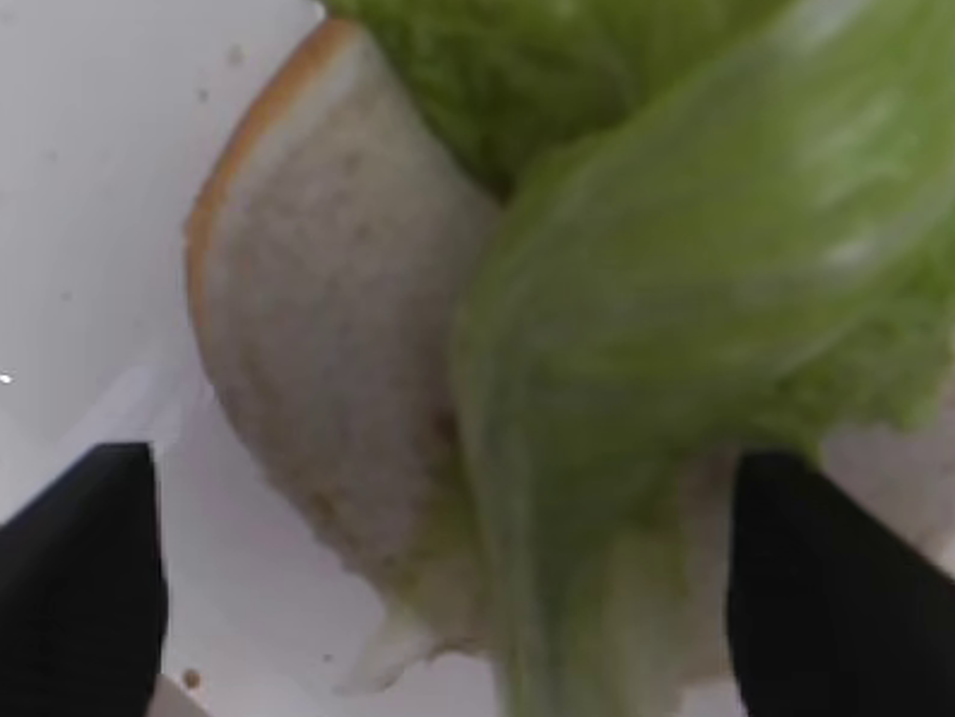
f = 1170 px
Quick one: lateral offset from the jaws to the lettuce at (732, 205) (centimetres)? 2.2 cm to the right
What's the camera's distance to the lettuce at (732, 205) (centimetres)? 9.1 cm
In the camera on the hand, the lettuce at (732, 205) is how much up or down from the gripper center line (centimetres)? 4.2 cm up
